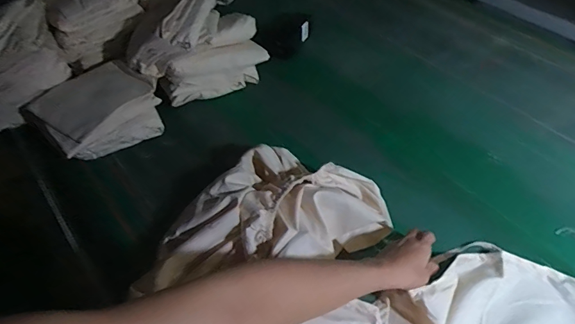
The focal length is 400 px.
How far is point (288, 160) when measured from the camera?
78.5 centimetres

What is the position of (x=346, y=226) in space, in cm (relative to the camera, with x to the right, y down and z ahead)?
(10.0, 11.0, 69.3)

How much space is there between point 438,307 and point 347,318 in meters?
0.14

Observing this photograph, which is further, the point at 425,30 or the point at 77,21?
the point at 425,30

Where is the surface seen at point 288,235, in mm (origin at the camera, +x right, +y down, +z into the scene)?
(1, 117, 642)

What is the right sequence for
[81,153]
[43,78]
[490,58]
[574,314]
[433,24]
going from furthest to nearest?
[433,24] → [490,58] → [43,78] → [81,153] → [574,314]

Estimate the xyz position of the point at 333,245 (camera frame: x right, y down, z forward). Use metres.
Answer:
(0.077, 0.140, 0.682)

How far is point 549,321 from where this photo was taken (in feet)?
2.05

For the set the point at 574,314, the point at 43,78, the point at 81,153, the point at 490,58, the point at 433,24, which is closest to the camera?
the point at 574,314

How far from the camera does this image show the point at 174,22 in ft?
2.77

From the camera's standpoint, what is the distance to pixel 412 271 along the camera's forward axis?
0.58 metres

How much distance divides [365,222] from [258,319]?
0.32 metres

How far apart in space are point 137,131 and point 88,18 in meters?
0.28

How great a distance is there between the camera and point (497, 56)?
107.0cm

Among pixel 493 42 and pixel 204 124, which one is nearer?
pixel 204 124

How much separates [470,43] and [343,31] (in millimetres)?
354

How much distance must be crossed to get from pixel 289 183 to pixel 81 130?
46.5 cm

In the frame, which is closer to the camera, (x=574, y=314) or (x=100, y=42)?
(x=574, y=314)

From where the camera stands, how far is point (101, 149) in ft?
2.79

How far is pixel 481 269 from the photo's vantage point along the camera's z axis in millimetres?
667

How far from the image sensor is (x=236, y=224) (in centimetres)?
67.4

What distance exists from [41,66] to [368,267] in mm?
837

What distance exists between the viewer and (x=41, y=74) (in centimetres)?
91.6
